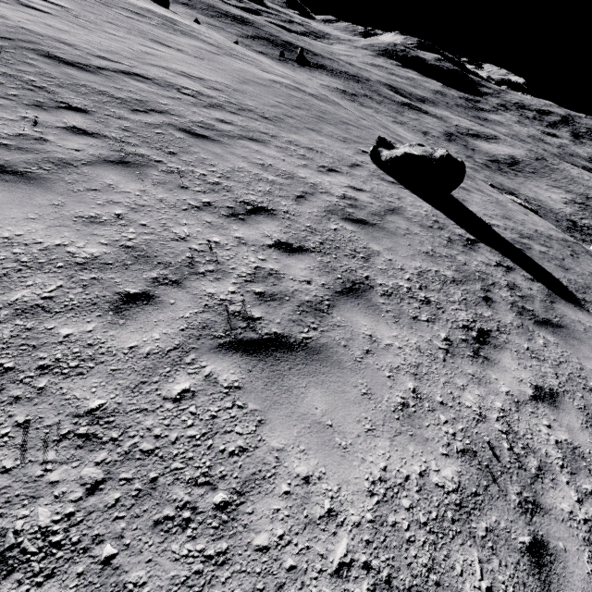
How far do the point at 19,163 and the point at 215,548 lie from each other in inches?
195

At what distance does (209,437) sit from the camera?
2203 mm

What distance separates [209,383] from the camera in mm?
2516

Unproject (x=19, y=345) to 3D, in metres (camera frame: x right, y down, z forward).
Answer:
(-2.08, 0.37, 2.23)

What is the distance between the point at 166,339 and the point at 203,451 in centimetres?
105

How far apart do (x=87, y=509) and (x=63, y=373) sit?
0.97 meters

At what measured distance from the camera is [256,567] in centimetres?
177

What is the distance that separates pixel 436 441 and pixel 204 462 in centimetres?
215

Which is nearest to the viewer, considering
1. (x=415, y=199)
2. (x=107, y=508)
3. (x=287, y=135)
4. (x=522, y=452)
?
(x=107, y=508)

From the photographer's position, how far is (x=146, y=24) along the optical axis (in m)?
16.9

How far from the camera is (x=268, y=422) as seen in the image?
8.01ft

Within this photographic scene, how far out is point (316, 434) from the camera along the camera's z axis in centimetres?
250

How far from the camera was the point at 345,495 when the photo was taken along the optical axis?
2.23 m

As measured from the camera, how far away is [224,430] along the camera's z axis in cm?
228

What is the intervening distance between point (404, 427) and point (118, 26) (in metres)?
19.7

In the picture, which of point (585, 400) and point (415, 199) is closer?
point (585, 400)

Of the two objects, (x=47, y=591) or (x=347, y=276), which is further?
(x=347, y=276)

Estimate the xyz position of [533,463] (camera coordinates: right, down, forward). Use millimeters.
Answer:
(2464, 1744, 3074)

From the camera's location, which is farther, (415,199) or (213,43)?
(213,43)

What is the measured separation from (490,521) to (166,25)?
2805 cm

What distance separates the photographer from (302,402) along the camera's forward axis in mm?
2676

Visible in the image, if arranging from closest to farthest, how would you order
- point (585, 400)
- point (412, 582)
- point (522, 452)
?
point (412, 582)
point (522, 452)
point (585, 400)

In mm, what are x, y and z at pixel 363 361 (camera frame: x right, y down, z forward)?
(762, 731, 3316)
